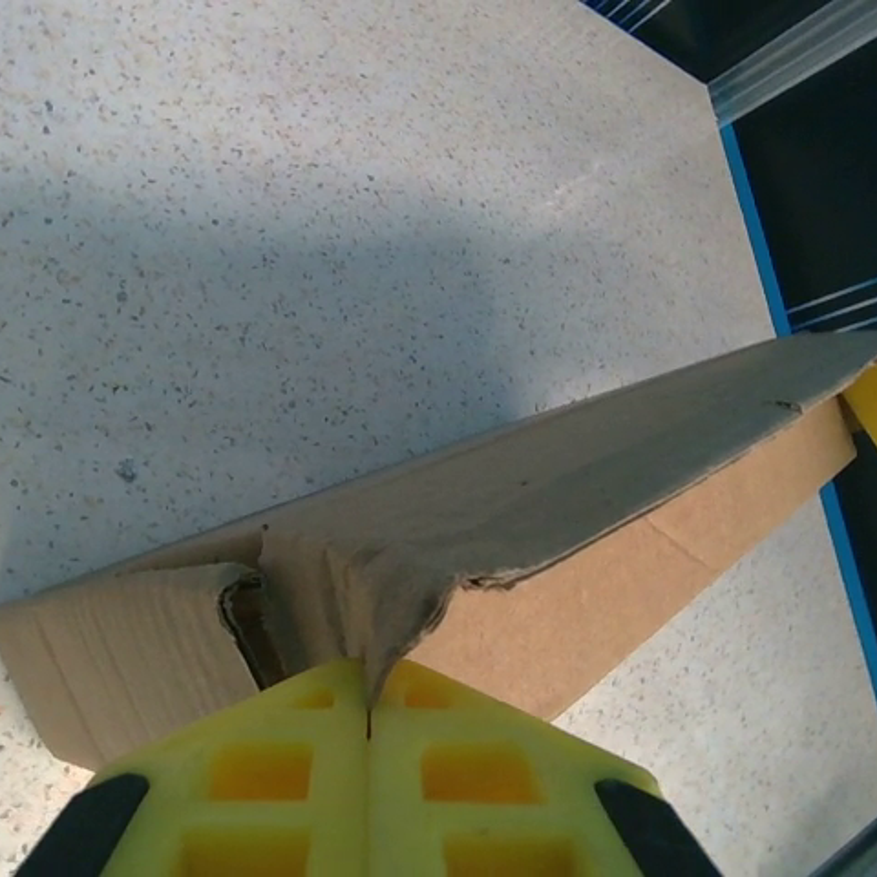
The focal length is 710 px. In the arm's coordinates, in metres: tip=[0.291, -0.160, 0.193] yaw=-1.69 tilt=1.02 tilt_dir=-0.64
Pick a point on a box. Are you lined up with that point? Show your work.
Box: at (598, 496)
Going straight down, the gripper lands at: (142, 697)
Error right in the picture ≈ 0.045 m
Error up in the picture ≈ 0.034 m
Picture right, in the arm's axes = (cos(yaw), sin(yaw)) = (cos(-1.69), sin(-1.69)) = (-0.119, -0.993)
Picture up, in the arm's axes = (-sin(yaw), cos(yaw)) = (0.993, -0.119)
Move = error right · picture right + error up · picture up = 0.045 · (-0.119, -0.993) + 0.034 · (0.993, -0.119) = (0.028, -0.049) m
Goal = tip + move = (0.291, -0.160) + (0.028, -0.049) = (0.319, -0.209) m
Distance to move = √(0.028² + (-0.049)²) = 0.056 m
Lined up (within 0.02 m)? 0.056 ≥ 0.02, so no
